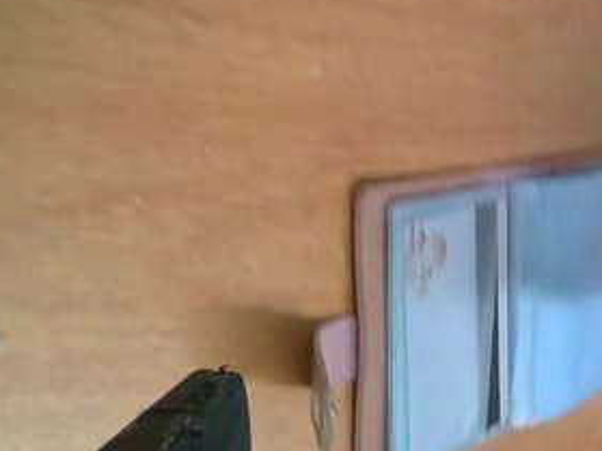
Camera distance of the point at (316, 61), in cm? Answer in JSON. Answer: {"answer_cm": 25.7}
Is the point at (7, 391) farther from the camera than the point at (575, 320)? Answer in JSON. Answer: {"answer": false}
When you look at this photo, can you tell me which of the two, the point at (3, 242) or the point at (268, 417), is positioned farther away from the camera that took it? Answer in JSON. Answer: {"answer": "point at (268, 417)"}
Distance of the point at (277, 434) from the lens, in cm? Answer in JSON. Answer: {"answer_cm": 27.0}
